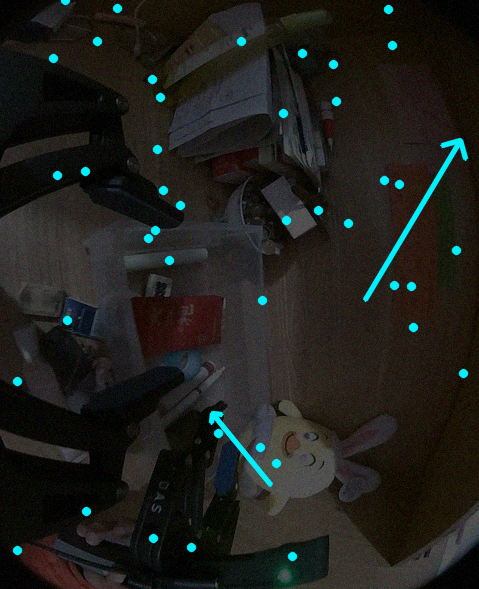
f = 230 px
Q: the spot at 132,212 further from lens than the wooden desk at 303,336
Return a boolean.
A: false
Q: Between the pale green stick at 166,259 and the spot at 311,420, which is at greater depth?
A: spot at 311,420
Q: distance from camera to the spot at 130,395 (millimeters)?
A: 73
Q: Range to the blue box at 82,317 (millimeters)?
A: 166
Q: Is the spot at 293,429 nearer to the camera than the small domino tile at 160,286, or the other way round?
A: small domino tile at 160,286
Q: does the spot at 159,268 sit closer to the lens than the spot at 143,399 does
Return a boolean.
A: false
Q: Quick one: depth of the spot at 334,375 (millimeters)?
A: 346
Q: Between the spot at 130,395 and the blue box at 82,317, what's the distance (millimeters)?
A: 133
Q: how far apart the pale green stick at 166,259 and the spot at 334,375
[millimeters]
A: 309
